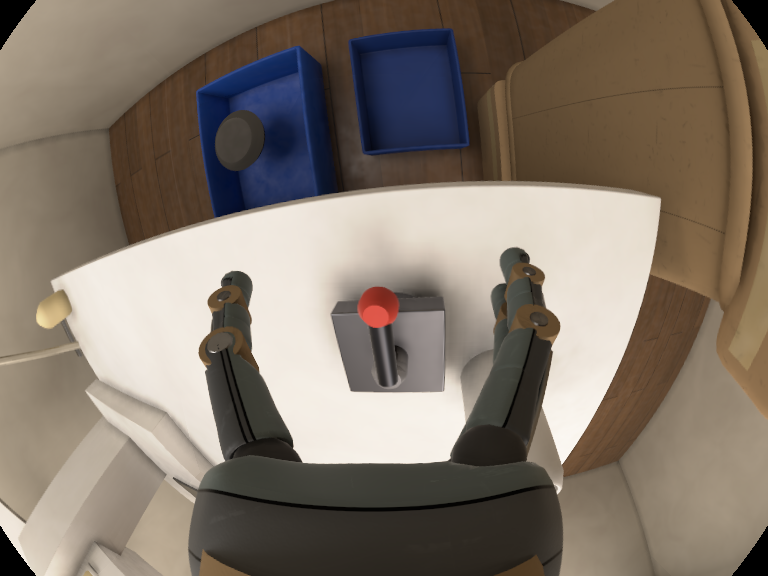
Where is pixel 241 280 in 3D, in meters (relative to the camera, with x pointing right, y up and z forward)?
(-0.062, 0.003, 0.108)

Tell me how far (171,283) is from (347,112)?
81.3 cm

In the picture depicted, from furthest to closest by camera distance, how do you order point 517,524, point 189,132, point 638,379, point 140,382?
1. point 638,379
2. point 189,132
3. point 140,382
4. point 517,524

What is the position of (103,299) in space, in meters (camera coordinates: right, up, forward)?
(-0.532, -0.022, 0.319)

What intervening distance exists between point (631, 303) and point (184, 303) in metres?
0.523

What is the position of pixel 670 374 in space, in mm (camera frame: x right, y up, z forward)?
(2049, -619, 1091)

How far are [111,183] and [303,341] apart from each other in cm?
184.9

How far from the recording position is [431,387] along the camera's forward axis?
23.4 cm

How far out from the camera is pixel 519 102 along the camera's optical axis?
18.65 inches

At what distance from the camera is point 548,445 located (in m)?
0.147

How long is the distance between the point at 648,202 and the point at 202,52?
149.4 cm

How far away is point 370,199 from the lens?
203mm

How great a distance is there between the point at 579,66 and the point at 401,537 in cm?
52.0

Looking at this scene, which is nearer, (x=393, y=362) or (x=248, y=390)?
(x=248, y=390)

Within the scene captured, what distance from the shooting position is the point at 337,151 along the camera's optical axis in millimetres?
865

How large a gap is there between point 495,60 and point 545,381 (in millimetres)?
1051

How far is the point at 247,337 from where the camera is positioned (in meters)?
0.086

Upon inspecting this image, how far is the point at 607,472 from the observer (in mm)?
1528

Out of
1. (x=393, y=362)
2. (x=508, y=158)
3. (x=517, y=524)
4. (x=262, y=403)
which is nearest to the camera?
(x=517, y=524)

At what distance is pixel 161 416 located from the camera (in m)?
0.428

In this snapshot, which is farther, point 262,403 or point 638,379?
point 638,379

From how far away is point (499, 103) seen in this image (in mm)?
539

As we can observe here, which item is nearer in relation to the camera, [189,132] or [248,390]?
[248,390]
